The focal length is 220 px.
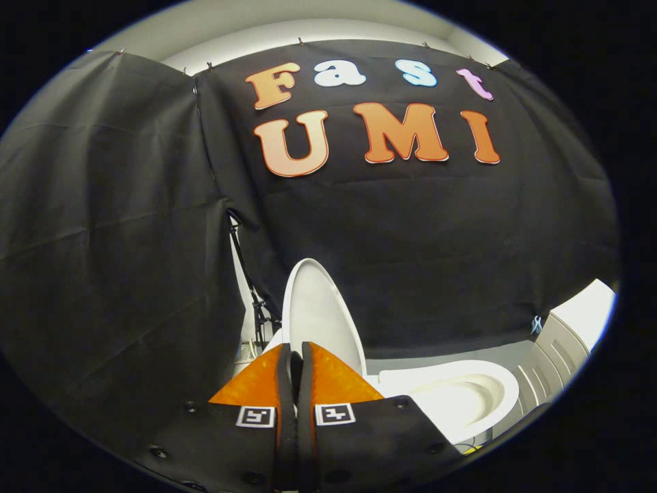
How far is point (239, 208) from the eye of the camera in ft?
3.775

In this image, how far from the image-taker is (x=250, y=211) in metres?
1.169

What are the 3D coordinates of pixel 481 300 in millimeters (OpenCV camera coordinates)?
(920, 340, 1063)

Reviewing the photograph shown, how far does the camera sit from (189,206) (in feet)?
2.897

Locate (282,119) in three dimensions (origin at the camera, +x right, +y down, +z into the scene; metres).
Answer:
(-0.201, -0.743, 0.950)

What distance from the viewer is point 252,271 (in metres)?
1.273

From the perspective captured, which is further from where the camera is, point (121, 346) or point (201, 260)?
point (201, 260)

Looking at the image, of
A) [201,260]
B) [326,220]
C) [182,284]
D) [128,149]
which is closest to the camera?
[128,149]

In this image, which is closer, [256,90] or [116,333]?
[116,333]

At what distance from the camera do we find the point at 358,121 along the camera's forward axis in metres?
0.906

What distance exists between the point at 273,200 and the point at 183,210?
0.463 meters

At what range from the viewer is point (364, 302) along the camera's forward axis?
1.212 metres

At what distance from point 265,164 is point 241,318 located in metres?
1.010

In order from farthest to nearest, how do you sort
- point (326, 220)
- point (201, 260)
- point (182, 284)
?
point (326, 220) → point (201, 260) → point (182, 284)

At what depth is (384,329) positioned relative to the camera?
1258 mm

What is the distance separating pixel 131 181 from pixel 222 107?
0.783 m

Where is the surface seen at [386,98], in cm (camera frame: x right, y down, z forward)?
(32.0, -82.8, 84.6)

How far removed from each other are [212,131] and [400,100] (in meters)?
1.017

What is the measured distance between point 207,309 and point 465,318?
57.02 inches

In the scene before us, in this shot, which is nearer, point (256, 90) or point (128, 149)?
point (128, 149)

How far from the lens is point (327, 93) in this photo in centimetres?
87.6

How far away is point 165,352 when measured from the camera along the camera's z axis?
599 mm

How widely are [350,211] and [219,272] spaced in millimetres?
748
